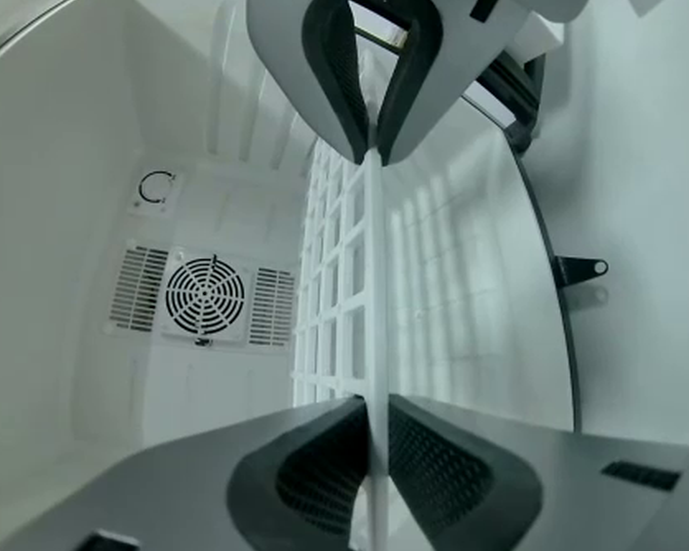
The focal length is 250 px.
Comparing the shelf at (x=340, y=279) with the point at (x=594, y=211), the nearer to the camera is the shelf at (x=340, y=279).
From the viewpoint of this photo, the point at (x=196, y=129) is 241 mm away.
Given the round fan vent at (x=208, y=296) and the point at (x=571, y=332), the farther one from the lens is the round fan vent at (x=208, y=296).
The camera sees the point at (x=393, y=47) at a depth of 167 mm.
